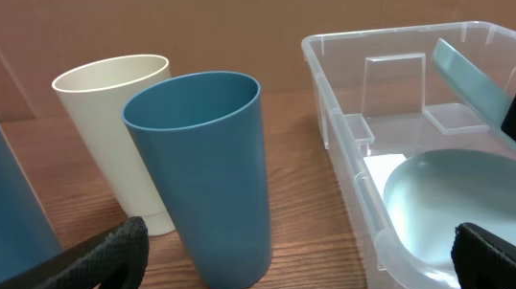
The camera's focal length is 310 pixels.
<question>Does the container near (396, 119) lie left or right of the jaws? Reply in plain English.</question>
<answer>Confirmed: right.</answer>
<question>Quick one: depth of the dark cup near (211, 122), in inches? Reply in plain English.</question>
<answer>That's 6.8 in.</answer>
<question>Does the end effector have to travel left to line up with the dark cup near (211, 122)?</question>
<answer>yes</answer>
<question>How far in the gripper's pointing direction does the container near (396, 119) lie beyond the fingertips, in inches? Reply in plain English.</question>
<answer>14.7 in from the fingertips.</answer>
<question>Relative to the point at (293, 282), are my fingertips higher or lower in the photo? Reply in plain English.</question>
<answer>The fingertips are higher in the photo.</answer>
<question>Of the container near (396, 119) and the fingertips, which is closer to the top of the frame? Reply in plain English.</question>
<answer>The container near (396, 119) is nearer the top of the frame than the fingertips.</answer>
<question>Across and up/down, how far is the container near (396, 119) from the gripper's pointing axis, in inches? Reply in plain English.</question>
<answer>Go 5.7 in right and 5.4 in down.</answer>
